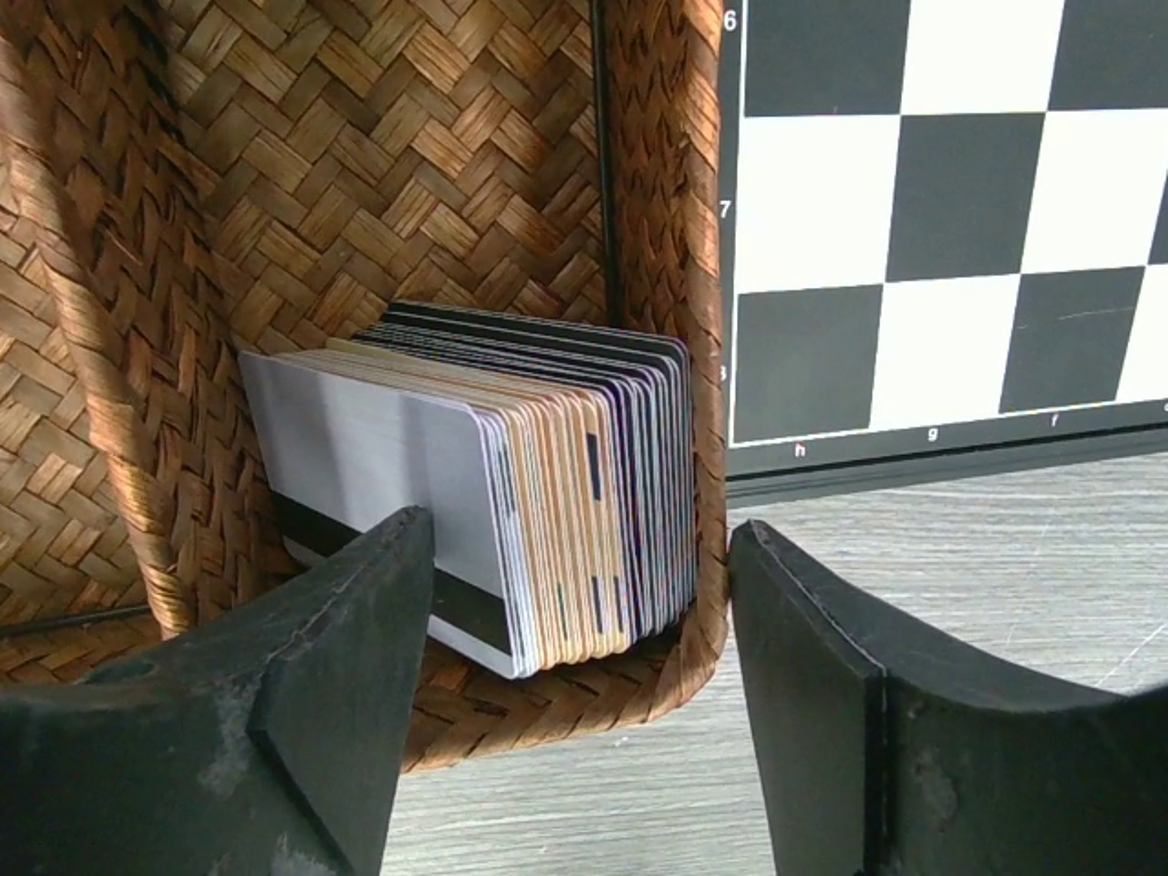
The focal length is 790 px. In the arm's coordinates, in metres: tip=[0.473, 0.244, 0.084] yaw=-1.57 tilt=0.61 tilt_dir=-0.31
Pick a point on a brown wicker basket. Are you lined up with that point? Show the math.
Brown wicker basket: pixel (143, 183)
Going straight down, the gripper lands at: (579, 530)
Offset right in the image ≈ -0.074 m
Offset up in the image ≈ 0.062 m
Image right, in the arm's axes = (cos(yaw), sin(yaw)) = (cos(-1.57), sin(-1.57)) = (0.001, -1.000)
Image up, in the arm's axes = (-sin(yaw), cos(yaw)) = (1.000, 0.001)
Move = offset right * image right + offset up * image up = -0.074 * (0.001, -1.000) + 0.062 * (1.000, 0.001) = (0.062, 0.074) m
Target = tip + move = (0.473, 0.244) + (0.062, 0.074) = (0.535, 0.318) m
Distance to move = sqrt(0.062^2 + 0.074^2) = 0.097 m
Lined up (within 0.02 m)? 0.097 >= 0.02, so no
